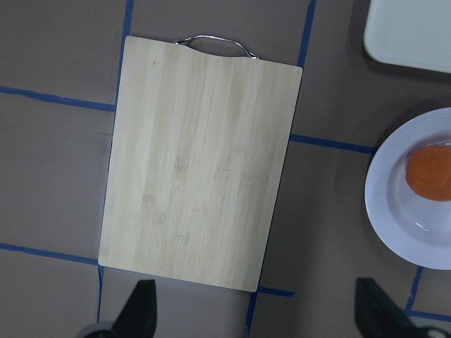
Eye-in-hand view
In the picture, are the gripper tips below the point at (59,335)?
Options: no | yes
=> no
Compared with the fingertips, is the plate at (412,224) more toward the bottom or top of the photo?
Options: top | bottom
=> top
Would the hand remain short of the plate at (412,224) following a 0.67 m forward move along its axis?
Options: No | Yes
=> No
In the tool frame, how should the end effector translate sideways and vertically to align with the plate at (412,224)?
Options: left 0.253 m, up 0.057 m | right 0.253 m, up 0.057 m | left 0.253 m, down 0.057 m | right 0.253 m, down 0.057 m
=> right 0.253 m, down 0.057 m
